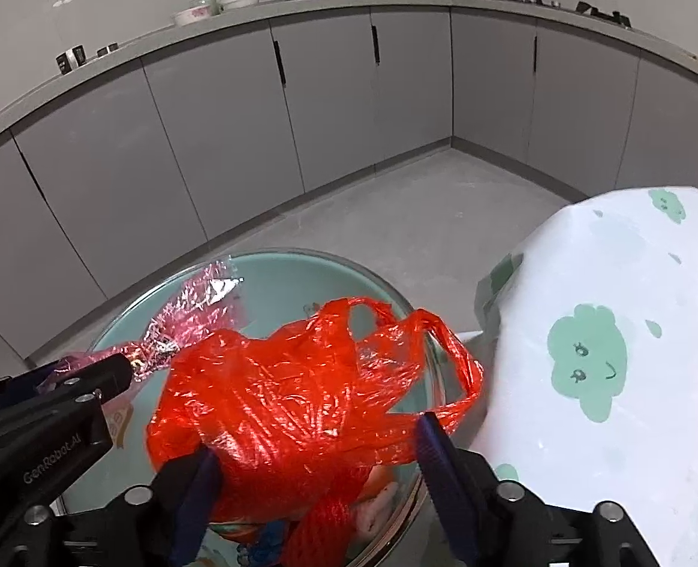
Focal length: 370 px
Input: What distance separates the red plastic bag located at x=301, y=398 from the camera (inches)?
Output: 4 inches
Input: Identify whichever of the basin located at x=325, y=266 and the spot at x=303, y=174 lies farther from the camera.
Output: the spot at x=303, y=174
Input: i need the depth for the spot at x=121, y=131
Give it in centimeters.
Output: 80 centimeters
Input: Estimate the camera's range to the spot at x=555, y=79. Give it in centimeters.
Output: 108 centimeters
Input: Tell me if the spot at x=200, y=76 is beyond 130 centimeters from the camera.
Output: no
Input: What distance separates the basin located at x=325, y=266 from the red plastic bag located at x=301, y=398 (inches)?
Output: 5 inches
